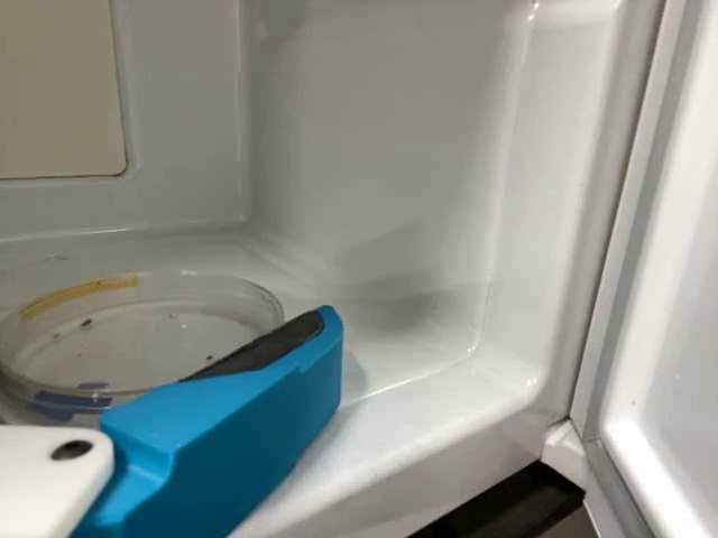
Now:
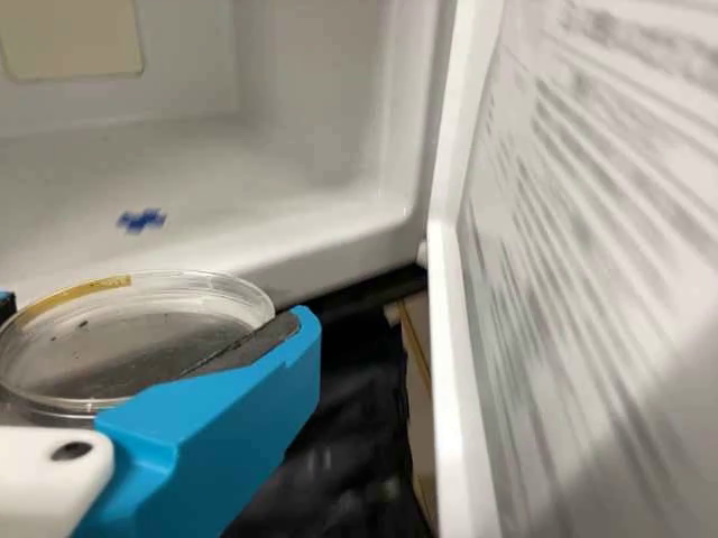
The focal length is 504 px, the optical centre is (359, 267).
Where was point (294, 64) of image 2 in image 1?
[319, 118]
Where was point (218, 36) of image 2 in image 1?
[206, 78]
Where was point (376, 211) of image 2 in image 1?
[474, 375]
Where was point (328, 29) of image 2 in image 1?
[380, 64]
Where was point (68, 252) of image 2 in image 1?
out of view
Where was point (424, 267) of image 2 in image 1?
[559, 472]
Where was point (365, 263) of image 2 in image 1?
[462, 485]
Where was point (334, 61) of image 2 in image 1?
[391, 114]
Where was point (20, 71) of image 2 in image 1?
out of view
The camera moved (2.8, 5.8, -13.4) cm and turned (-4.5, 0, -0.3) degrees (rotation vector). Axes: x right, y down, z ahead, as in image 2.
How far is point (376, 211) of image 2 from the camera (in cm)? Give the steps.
In image 1: (474, 375)
Lens distortion: small
Without the rotation = (474, 375) rotated by (4.5, 0, 0.3) degrees = (472, 335)
Disparity in y = 335 - 211 = 124 px
Pixels from centre = 335 - 267 = 68 px
Depth = (focal length · move down - pixels from centre · move ahead) / disparity = (504 · 5.8 - 68 · (-13.4)) / 124 = (2923.2 - (-911.2)) / 124 = 3834.4 / 124 = 30.9 cm
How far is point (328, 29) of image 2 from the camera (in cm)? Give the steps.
In image 1: (380, 64)
Lens distortion: small
Without the rotation = (380, 64) rotated by (4.5, 0, 0.3) degrees = (382, 17)
Disparity in x = 382 - 328 = 54 px
Pixels from centre = 382 - 359 = 23 px
Depth = (focal length · move right - pixels from centre · move ahead) / disparity = (504 · 2.8 - 23 · (-13.4)) / 54 = (1411.2 - (-308.2)) / 54 = 1719.4 / 54 = 31.8 cm
